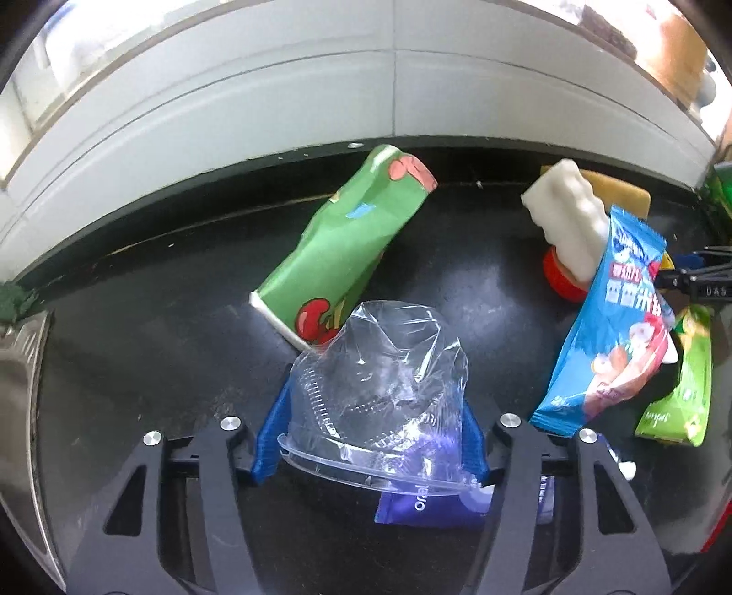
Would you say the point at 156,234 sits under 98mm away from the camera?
no
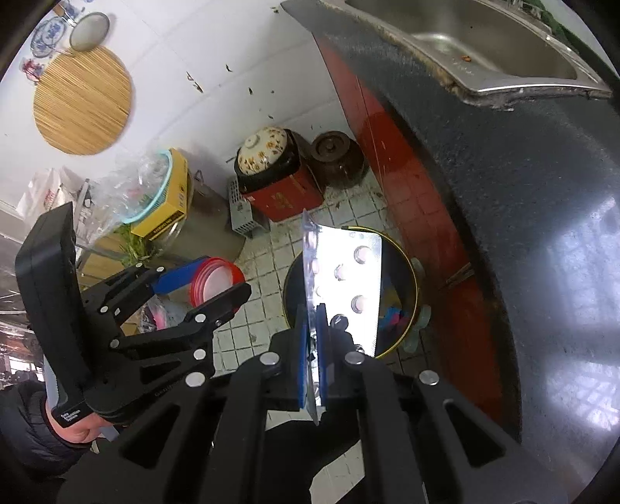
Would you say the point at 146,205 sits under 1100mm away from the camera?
yes
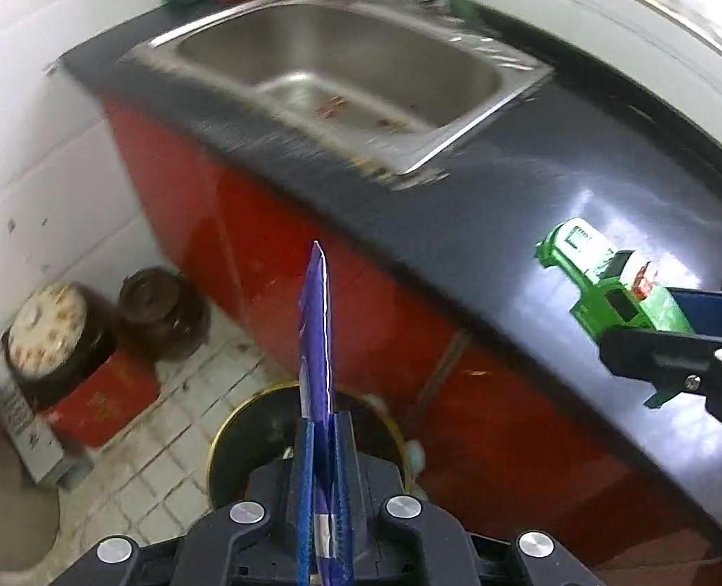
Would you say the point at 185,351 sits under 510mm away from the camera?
no
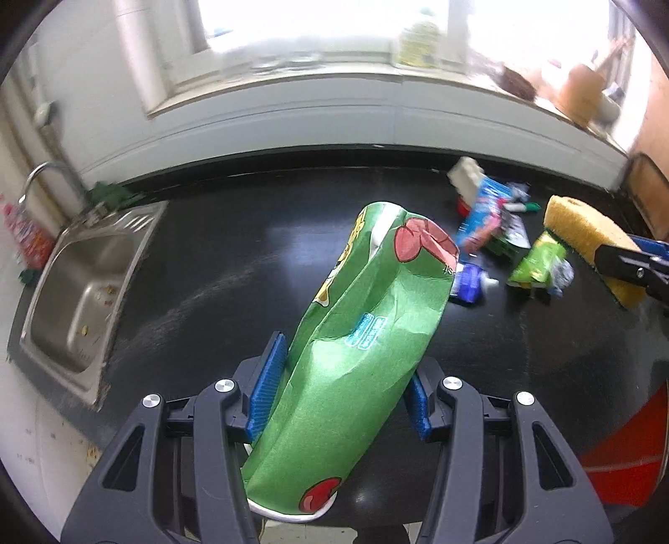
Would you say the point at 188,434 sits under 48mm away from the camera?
no
